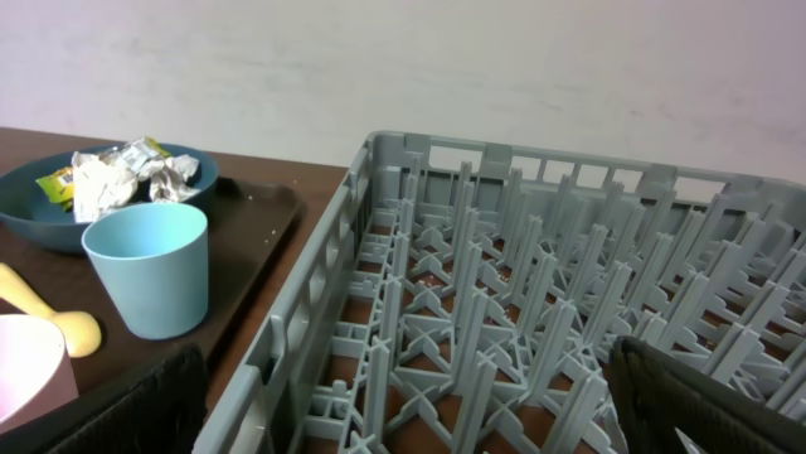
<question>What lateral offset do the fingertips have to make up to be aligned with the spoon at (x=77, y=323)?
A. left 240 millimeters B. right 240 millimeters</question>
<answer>A</answer>
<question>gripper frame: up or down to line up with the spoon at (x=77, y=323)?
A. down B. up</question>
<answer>A</answer>
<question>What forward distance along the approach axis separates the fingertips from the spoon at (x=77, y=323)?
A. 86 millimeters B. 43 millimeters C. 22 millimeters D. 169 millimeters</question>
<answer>D</answer>
